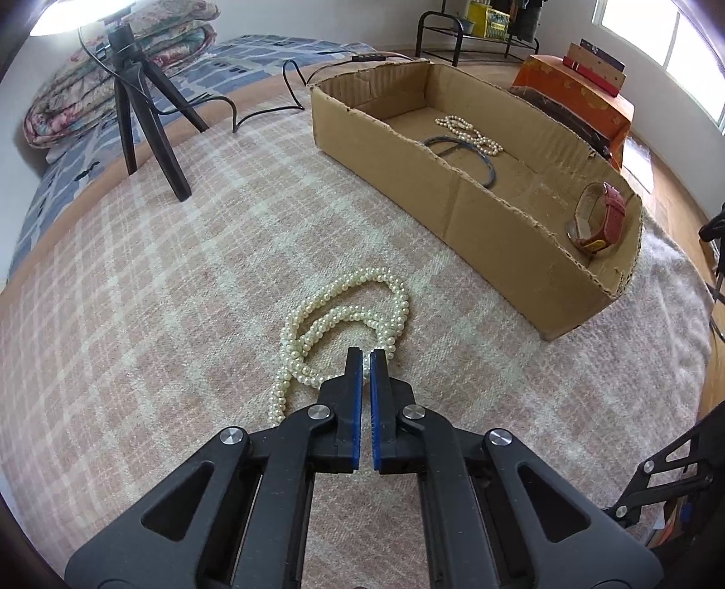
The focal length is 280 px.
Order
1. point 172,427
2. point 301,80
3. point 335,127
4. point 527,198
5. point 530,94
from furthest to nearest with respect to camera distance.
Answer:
1. point 530,94
2. point 301,80
3. point 527,198
4. point 335,127
5. point 172,427

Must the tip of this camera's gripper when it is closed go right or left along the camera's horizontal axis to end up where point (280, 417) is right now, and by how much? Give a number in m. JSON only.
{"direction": "left", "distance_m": 0.041}

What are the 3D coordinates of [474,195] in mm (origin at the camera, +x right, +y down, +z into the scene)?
(56, -46, 128)

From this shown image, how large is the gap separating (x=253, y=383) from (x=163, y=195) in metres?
0.212

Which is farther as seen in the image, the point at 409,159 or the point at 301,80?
the point at 301,80

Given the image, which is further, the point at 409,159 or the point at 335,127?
the point at 335,127

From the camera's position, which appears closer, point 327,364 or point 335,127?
point 327,364

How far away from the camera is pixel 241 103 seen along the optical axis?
0.996ft

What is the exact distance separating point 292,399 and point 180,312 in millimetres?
96

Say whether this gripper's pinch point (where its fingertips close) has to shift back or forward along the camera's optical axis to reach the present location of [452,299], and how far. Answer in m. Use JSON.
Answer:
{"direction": "forward", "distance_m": 0.032}

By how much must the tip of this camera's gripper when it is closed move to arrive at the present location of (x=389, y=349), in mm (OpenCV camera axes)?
(14, -2, 13)

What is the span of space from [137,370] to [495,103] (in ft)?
1.261

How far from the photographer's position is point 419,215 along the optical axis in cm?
18.2

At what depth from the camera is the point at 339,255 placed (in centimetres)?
17.7

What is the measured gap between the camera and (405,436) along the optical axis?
0.071 m

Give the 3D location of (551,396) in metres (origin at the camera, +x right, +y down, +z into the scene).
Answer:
(0.114, 0.067, 0.133)

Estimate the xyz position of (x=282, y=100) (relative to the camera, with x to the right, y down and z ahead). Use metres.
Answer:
(-0.106, -0.242, 0.297)

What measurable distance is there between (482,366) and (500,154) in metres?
0.217

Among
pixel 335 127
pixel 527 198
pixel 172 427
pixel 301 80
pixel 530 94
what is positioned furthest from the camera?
pixel 530 94

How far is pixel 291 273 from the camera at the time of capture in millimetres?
170

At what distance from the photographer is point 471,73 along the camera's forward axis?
51.08 inches

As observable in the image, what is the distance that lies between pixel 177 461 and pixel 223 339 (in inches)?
3.24

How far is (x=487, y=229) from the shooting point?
13.7cm

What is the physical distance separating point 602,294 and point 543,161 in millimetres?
188

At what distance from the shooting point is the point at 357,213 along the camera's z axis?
19.2 centimetres

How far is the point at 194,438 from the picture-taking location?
11.8cm

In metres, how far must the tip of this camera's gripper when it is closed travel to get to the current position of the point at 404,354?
0.028
